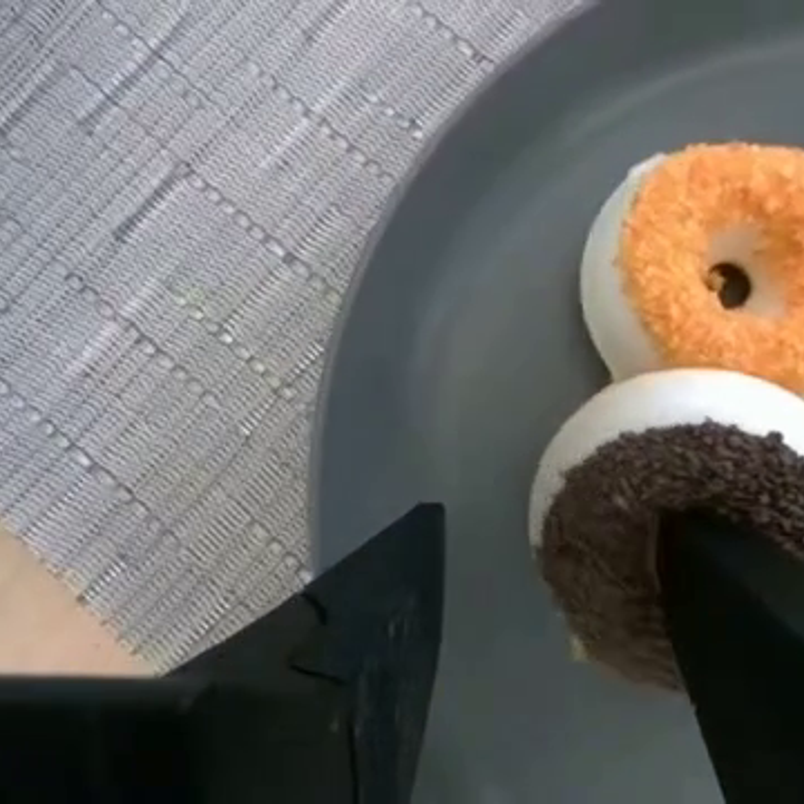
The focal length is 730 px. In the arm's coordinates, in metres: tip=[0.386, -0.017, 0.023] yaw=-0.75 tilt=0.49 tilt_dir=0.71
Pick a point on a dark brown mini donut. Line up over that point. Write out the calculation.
Dark brown mini donut: at (604, 539)
Where the gripper would land: (531, 534)
Offset right in the picture ≈ 0.008 m
Offset up in the picture ≈ 0.000 m
Picture right, in the arm's axes = (cos(yaw), sin(yaw)) = (cos(-0.75), sin(-0.75)) = (0.732, -0.682)
Picture up, in the arm's axes = (-sin(yaw), cos(yaw)) = (0.682, 0.732)
Move = offset right * picture right + offset up * picture up = 0.008 * (0.732, -0.682) + 0.000 * (0.682, 0.732) = (0.006, -0.005) m
Goal = tip + move = (0.386, -0.017) + (0.006, -0.005) = (0.392, -0.022) m
Length of the move = sqrt(0.006^2 + (-0.005)^2) = 0.008 m
Lined up to begin with (within 0.02 m)? 0.008 < 0.02, so yes
